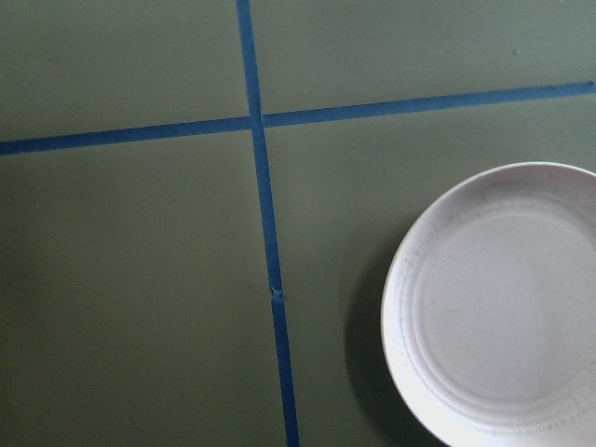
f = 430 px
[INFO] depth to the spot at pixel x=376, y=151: 13.1 in
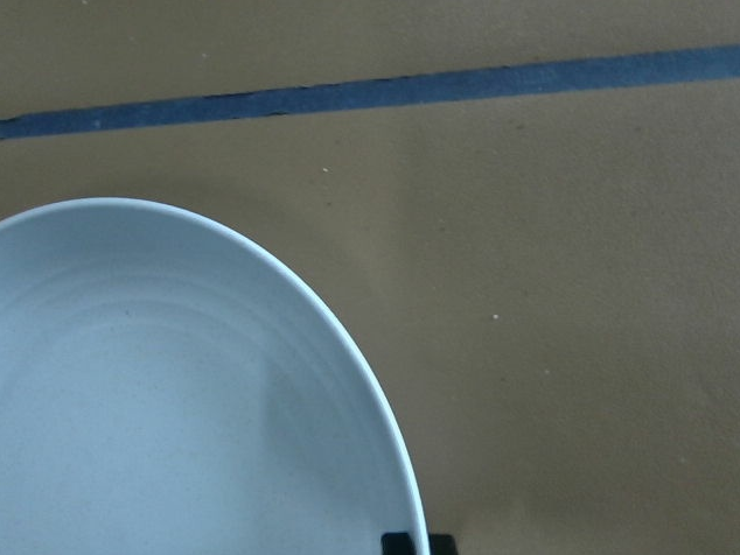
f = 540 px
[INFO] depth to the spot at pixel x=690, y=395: 6.3 in
